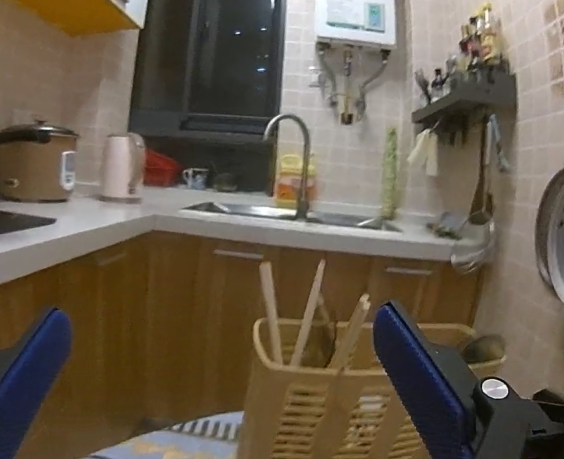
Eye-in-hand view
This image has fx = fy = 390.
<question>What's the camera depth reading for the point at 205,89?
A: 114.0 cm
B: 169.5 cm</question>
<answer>B: 169.5 cm</answer>
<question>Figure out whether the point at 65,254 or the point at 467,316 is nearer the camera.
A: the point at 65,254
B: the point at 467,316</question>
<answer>A: the point at 65,254</answer>
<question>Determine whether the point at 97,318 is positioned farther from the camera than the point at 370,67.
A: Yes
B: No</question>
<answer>B: No</answer>
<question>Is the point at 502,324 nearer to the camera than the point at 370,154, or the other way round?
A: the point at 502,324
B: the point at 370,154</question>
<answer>A: the point at 502,324</answer>
